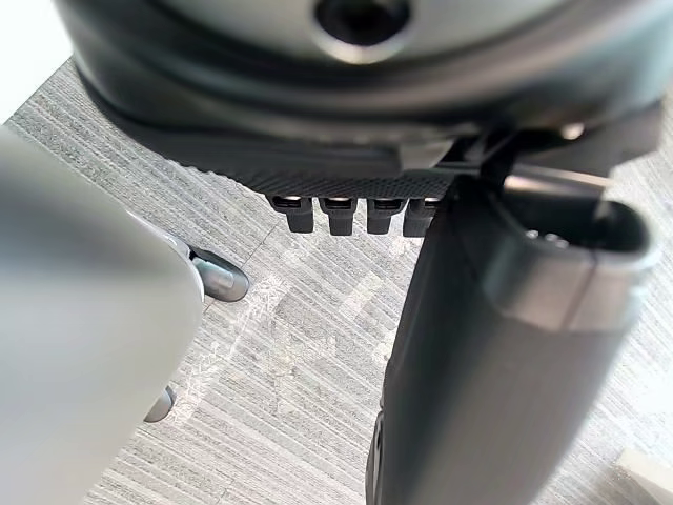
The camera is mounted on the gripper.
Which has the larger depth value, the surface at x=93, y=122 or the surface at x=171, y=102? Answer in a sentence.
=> The farther one is the surface at x=93, y=122.
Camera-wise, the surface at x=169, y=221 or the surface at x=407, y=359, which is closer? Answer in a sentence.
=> The surface at x=407, y=359 sits closer.
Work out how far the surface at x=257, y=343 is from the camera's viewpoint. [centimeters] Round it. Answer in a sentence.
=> The surface at x=257, y=343 sits about 60 cm away.
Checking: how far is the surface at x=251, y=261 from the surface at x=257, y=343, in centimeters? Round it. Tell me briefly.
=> 16 cm or so.
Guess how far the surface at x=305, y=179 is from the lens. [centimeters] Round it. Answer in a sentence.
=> It's about 7 cm away.
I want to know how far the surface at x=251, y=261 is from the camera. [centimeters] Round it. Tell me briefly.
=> 58 cm.
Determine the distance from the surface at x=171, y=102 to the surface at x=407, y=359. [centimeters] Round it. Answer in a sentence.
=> The distance is about 6 cm.
